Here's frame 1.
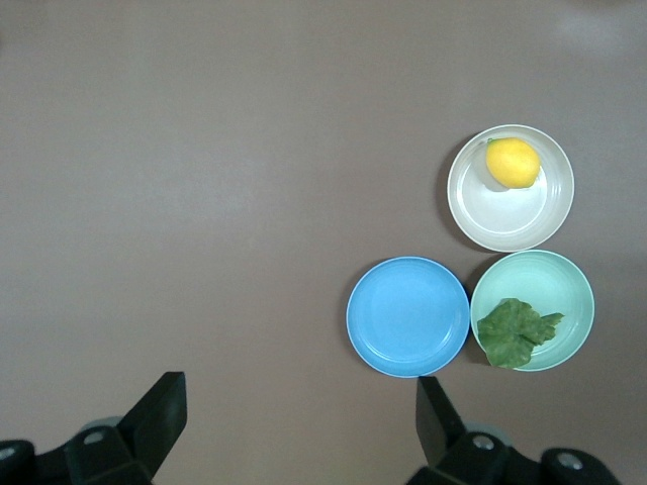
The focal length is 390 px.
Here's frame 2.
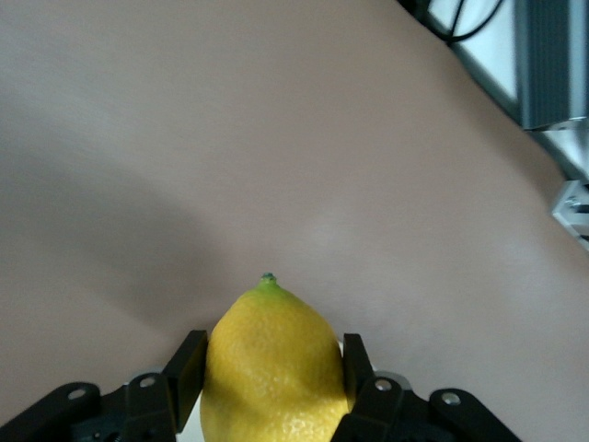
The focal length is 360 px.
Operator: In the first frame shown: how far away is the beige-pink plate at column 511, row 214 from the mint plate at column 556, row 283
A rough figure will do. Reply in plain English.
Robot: Estimated: 136 mm.
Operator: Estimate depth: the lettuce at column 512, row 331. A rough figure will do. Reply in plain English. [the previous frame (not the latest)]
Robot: I'd say 633 mm.
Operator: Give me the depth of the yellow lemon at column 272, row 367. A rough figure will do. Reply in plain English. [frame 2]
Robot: Depth: 124 mm.
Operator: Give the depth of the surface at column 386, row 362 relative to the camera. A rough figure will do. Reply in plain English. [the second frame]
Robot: The surface at column 386, row 362 sits about 305 mm away.
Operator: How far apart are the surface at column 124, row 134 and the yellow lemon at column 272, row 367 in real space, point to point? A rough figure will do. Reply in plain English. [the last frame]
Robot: Best guess: 201 mm.
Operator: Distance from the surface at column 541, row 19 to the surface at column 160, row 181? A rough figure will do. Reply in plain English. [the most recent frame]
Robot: ~336 mm
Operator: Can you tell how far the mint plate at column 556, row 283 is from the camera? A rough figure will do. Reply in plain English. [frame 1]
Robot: It's roughly 633 mm from the lens.
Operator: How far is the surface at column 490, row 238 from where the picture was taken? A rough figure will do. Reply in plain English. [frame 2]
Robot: Looks like 323 mm.
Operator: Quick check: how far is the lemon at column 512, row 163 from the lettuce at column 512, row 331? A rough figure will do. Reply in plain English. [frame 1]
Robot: The distance is about 269 mm.
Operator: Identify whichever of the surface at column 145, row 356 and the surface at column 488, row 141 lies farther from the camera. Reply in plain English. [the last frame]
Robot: The surface at column 488, row 141 is further.
